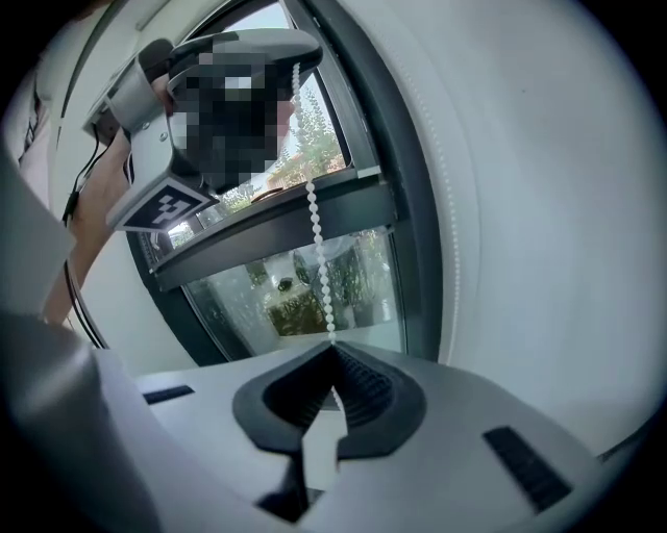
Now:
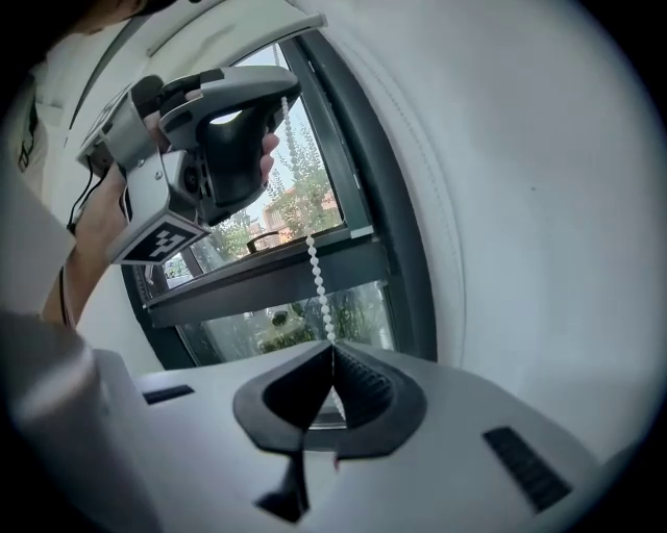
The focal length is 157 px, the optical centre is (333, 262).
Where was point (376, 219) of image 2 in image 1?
[384, 161]
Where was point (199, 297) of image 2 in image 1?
[202, 252]
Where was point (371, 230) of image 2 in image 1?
[378, 170]
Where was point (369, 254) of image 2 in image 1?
[375, 198]
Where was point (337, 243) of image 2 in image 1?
[341, 184]
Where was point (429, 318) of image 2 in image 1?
[436, 264]
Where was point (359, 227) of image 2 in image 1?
[366, 167]
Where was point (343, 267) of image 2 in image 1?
[347, 211]
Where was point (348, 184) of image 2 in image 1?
[356, 127]
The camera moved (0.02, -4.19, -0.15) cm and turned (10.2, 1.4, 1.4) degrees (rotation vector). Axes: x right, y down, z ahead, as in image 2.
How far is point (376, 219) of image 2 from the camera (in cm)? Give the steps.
Same point in image 1: (384, 161)
Lens distortion: too large to triangulate
Estimated depth: about 21.1 cm
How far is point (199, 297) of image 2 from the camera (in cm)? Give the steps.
Same point in image 1: (202, 252)
Lens distortion: too large to triangulate
Estimated depth: about 28.0 cm
